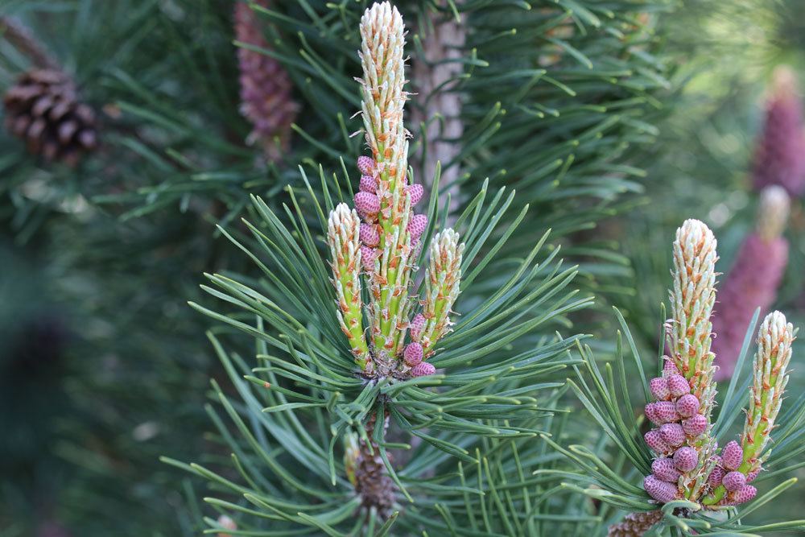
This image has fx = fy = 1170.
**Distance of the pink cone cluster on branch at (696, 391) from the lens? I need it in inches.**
about 12.7 inches

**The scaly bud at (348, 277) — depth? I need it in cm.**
about 31.9 centimetres

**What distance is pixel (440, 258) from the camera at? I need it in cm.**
about 32.0 centimetres

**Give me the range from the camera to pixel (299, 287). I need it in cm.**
about 33.5 centimetres

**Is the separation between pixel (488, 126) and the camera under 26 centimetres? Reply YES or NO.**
NO

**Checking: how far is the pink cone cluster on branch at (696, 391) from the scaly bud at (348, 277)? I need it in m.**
about 0.101 metres

